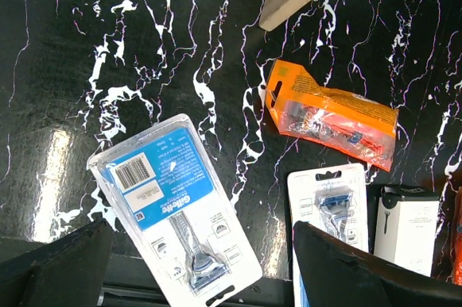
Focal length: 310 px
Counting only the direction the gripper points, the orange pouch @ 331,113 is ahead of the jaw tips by 18.0 centimeters.
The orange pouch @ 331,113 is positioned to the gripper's right.
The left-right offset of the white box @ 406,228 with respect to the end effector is 22.7 centimeters to the right.
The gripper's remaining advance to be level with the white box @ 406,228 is 11.1 centimeters.
